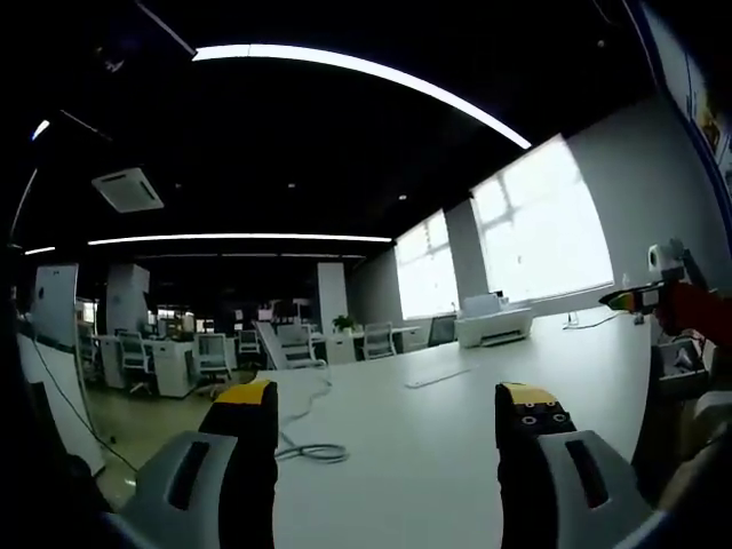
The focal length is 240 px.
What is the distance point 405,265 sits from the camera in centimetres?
496.2

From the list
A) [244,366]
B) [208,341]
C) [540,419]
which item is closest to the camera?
[540,419]

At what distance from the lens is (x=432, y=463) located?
9.19 inches

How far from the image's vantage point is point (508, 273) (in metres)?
2.835

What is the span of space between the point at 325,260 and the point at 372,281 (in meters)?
1.291

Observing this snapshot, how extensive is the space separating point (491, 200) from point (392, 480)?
347.2 centimetres

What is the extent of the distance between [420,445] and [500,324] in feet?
3.314

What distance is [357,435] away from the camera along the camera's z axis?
347 mm

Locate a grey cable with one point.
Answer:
(308, 451)

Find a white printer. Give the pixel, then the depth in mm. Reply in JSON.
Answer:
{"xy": [495, 327], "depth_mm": 1137}

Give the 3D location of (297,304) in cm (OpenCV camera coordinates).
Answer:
(-195.5, 69.7, 532.5)

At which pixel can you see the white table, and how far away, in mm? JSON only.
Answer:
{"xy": [413, 459], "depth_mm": 253}

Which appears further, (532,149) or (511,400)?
(532,149)

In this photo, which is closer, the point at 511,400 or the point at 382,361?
the point at 511,400

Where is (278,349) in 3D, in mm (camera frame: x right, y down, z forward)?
(-694, 500, 1452)

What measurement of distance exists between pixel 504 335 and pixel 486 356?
0.349 metres

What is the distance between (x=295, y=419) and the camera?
0.418 metres

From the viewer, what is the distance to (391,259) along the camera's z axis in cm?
541.2

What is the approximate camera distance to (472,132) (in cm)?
235.6

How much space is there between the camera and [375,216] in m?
4.308
